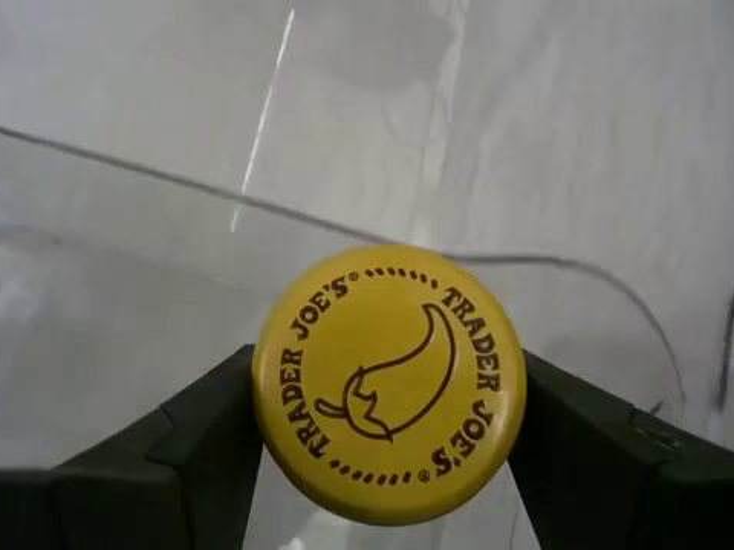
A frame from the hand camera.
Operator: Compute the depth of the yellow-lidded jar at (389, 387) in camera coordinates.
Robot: about 8.1 cm
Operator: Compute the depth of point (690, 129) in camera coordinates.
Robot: about 27.3 cm
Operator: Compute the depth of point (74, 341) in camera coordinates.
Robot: about 20.1 cm
